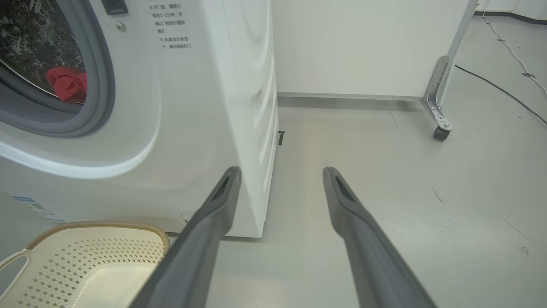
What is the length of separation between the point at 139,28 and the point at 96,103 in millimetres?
130

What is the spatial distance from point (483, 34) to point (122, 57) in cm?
244.8

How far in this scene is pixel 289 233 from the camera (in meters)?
0.479

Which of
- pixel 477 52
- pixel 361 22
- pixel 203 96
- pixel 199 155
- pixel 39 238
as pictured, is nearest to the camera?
pixel 203 96

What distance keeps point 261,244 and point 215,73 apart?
38.1 centimetres

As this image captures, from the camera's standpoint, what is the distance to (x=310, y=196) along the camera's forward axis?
1.807ft

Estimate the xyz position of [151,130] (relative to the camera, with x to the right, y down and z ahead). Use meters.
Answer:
(-0.161, -0.031, 0.277)

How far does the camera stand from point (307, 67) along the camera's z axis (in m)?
0.755

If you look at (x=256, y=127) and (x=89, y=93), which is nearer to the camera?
(x=89, y=93)

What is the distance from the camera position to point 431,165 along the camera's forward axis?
0.613 m

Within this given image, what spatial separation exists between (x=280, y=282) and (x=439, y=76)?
0.820 metres

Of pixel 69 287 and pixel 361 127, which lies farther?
pixel 361 127

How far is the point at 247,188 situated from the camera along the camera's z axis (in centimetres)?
32.6

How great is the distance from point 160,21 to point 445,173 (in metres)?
0.734

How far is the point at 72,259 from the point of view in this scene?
1.294ft

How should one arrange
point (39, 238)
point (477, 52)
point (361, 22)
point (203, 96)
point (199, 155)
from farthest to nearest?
point (477, 52), point (361, 22), point (39, 238), point (199, 155), point (203, 96)

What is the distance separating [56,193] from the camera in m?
0.397

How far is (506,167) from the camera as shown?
587 mm

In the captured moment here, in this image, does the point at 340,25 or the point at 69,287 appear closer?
the point at 69,287

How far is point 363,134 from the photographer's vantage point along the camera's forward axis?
0.734 metres

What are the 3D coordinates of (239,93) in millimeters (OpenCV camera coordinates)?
(-40, -73, 256)

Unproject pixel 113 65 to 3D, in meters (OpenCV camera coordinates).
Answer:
(-0.174, -0.096, 0.225)

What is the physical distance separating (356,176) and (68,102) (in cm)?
65.8
